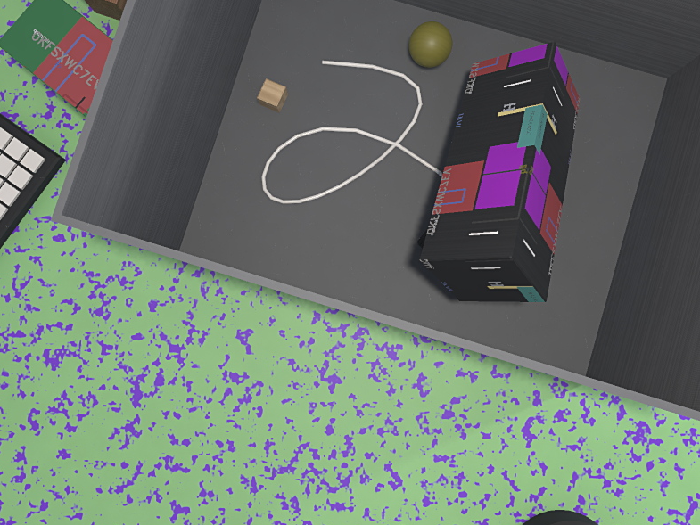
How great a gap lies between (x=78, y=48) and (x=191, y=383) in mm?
306

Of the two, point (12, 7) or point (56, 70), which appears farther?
point (12, 7)

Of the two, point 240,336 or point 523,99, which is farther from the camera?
point 240,336

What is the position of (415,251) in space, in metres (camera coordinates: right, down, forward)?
(0.060, -0.010, 0.540)

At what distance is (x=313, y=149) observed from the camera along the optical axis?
54.8cm

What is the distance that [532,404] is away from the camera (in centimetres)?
53.1

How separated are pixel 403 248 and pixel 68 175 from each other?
0.300m

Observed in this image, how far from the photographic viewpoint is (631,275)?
0.498 meters

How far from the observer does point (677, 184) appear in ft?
1.534

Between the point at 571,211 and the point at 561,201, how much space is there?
9.1 cm

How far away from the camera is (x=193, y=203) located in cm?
54.3

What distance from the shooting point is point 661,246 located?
463mm

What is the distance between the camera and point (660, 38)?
0.492 m

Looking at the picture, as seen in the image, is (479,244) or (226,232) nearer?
(479,244)

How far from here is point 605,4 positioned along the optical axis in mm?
468

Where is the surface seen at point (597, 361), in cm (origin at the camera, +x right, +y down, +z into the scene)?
(21.8, 8.7, 51.5)

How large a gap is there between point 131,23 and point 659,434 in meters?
0.537
